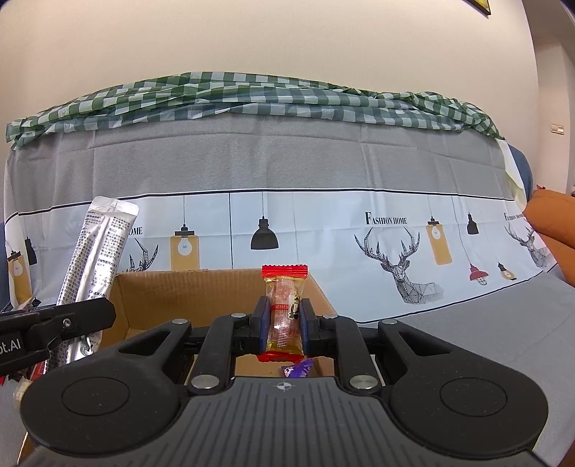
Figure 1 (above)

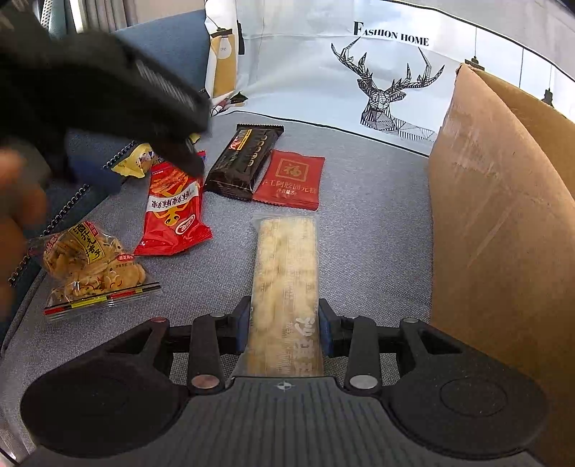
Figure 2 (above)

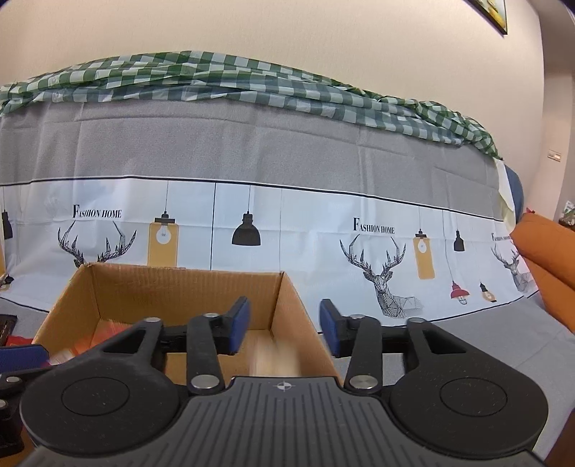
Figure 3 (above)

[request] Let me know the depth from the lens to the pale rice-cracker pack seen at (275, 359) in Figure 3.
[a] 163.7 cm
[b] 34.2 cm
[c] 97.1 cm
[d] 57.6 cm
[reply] [b] 34.2 cm
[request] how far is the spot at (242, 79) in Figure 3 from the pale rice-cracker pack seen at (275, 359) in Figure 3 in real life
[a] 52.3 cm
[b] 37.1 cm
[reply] [a] 52.3 cm
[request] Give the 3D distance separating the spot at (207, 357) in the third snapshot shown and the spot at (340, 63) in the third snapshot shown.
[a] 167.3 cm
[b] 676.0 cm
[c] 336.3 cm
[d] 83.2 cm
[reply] [d] 83.2 cm
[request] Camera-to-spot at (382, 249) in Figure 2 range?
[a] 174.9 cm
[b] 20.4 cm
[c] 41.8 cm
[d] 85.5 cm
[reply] [b] 20.4 cm
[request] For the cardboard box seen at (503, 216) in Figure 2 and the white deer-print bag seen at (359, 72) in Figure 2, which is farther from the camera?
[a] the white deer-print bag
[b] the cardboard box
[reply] [a] the white deer-print bag
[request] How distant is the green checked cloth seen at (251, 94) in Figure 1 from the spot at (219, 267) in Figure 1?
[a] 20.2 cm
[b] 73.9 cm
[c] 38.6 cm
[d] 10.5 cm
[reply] [c] 38.6 cm
